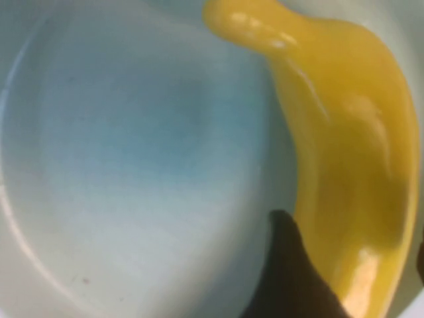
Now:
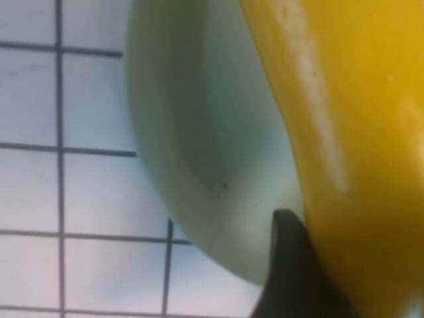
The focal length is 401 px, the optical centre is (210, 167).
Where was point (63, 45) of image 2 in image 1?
out of view
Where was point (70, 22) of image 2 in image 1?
out of view
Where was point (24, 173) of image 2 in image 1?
out of view
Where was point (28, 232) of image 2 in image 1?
out of view
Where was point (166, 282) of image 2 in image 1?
out of view
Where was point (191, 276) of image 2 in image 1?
out of view
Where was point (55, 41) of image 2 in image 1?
out of view
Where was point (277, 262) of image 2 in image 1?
on the gripper
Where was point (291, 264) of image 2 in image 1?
on the gripper
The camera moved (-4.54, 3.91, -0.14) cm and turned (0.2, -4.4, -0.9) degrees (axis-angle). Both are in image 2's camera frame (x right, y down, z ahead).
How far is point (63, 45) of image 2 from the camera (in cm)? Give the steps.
Match in image 1: out of view, so can't triangulate
Estimated depth ≈ 16.4 cm
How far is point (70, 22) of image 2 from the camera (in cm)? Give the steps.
Match in image 1: out of view, so can't triangulate
Estimated depth ≈ 16.2 cm
